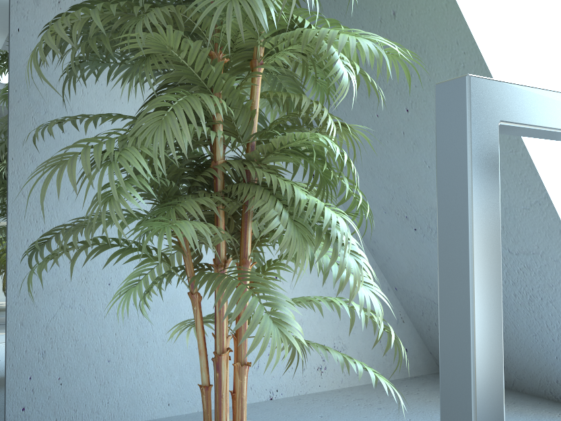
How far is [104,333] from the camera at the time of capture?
2355mm

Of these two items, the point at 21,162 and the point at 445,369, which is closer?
the point at 445,369

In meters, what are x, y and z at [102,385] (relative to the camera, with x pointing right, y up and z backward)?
(-0.71, -0.70, -2.34)

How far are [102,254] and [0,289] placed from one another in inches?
15.5

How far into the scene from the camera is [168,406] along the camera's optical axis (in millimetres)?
2485

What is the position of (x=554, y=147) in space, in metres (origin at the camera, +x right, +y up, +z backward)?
(0.94, 0.22, -2.10)

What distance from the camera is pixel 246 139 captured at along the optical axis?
1.44 metres

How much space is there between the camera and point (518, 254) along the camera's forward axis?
7.71 ft

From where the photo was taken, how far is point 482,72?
1960 mm

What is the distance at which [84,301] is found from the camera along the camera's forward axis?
91.3 inches

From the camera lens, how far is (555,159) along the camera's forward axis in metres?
2.10

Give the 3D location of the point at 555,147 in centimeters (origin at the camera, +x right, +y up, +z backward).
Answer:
(95, 22, -210)

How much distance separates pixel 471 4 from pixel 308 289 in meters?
1.50

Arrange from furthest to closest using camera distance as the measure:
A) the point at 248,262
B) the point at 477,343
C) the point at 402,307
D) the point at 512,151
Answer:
1. the point at 402,307
2. the point at 512,151
3. the point at 248,262
4. the point at 477,343

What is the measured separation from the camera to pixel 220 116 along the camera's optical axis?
1419mm

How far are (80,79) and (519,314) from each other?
206 centimetres

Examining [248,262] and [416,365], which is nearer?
[248,262]

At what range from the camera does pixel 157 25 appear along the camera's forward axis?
119 centimetres

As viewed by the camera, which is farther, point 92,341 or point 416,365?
point 416,365

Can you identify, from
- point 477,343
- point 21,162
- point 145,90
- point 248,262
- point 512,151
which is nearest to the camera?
point 477,343

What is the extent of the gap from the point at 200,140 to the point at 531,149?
119 centimetres

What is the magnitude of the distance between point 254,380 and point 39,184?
127cm

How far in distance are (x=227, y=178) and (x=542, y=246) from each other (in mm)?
1347
